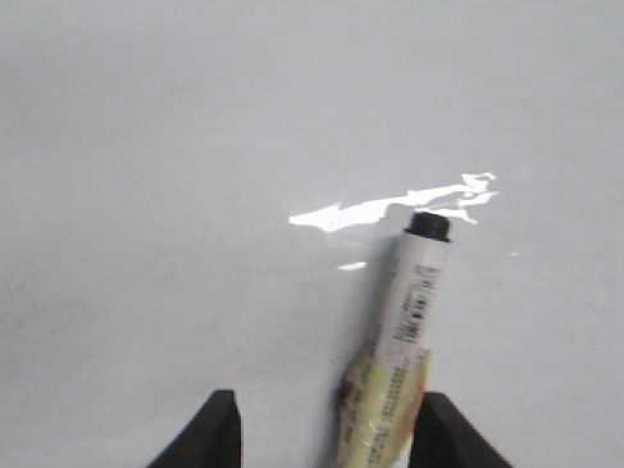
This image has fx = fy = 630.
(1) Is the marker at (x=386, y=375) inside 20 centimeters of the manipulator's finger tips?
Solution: yes
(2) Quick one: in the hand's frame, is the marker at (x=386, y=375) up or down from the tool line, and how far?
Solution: down: 3.4 centimeters
